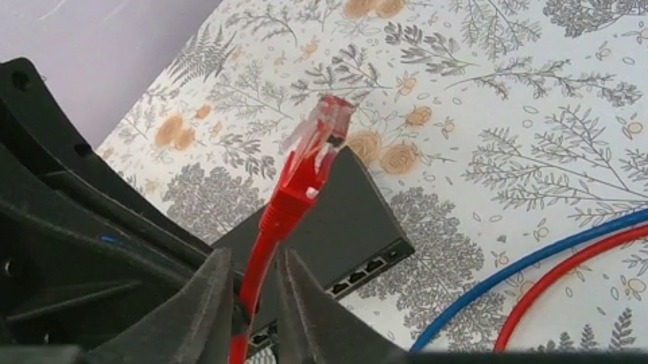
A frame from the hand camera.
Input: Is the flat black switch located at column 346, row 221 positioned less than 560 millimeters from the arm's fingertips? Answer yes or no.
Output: yes
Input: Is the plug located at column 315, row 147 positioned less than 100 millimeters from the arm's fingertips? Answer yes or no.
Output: yes
